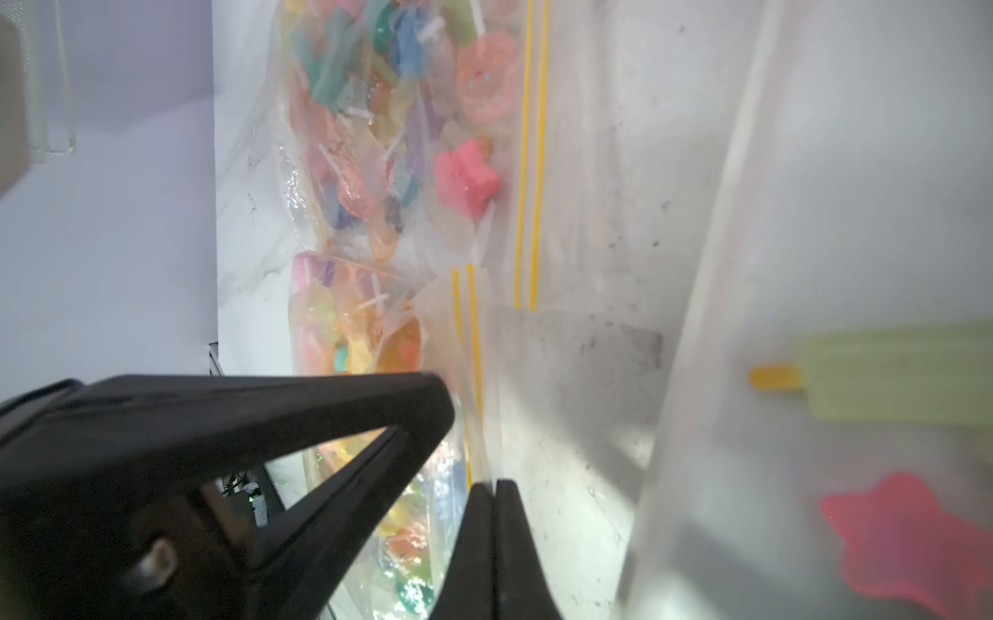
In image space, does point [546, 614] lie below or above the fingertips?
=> below
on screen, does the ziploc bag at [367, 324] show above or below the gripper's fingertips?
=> above
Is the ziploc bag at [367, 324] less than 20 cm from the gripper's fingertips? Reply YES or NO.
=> YES
